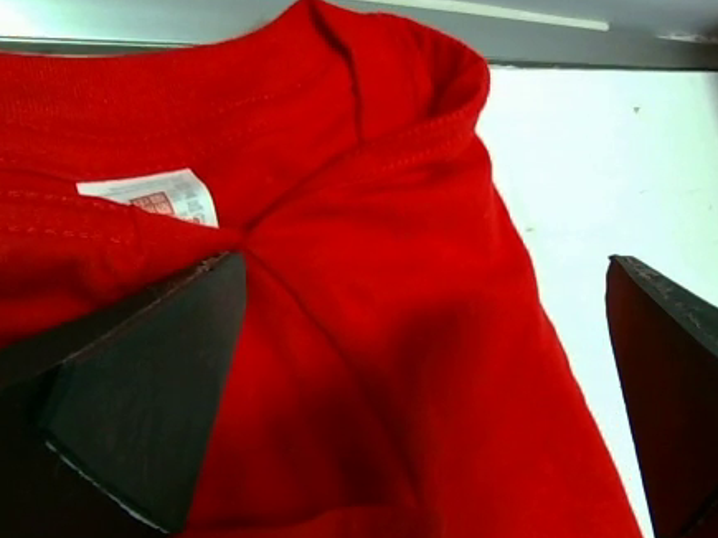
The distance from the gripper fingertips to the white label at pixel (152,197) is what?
~6.8 centimetres
